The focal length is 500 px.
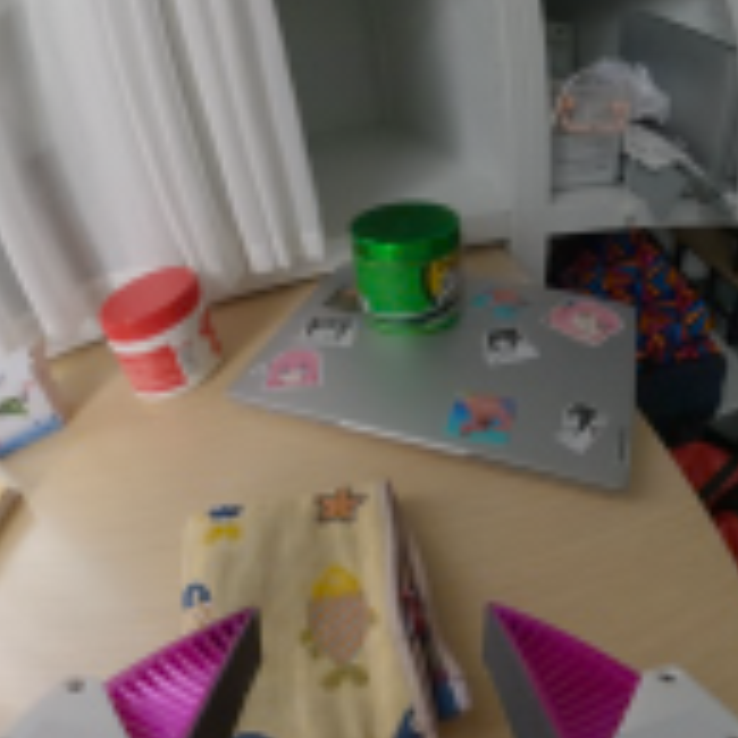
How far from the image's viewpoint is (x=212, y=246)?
42.9 centimetres

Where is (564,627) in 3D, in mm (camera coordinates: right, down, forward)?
(108, 136, 227)

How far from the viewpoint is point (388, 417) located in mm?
349

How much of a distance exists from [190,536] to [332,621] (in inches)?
4.45

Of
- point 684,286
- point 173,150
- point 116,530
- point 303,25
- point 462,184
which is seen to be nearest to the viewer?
point 116,530

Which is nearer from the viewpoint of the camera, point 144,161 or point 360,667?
point 360,667

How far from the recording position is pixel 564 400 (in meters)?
0.338

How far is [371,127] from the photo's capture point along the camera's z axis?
0.949 meters

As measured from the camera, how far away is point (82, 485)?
357 millimetres

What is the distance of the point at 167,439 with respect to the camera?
0.385m

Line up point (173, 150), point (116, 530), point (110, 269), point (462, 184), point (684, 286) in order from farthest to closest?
point (684, 286) > point (462, 184) > point (110, 269) > point (173, 150) > point (116, 530)

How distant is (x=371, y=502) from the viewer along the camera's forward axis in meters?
0.292

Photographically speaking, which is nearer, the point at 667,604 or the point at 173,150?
the point at 667,604

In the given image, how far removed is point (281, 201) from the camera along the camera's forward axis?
43.5 cm

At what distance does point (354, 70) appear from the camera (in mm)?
915

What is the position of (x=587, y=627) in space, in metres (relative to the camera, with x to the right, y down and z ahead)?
(0.121, 0.137, 0.224)

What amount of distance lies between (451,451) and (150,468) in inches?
9.15

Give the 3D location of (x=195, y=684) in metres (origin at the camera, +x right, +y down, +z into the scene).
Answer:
(-0.041, 0.073, 0.094)

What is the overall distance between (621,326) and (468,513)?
0.227m

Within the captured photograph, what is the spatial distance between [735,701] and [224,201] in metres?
0.538

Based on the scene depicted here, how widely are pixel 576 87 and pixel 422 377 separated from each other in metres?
0.414

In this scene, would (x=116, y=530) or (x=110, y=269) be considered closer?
(x=116, y=530)

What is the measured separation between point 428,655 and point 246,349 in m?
0.332
